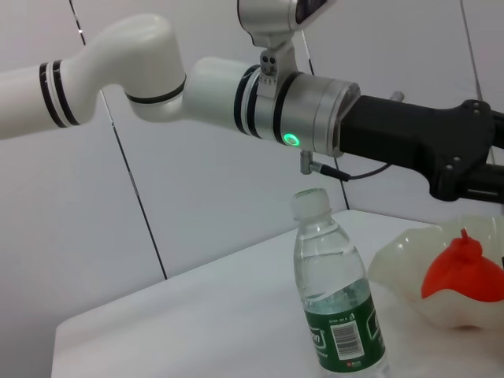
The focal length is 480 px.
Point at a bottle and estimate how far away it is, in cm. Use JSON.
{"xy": [329, 271], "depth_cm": 39.1}
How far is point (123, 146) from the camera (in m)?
0.856
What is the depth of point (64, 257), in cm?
83.6
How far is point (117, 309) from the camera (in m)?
0.802
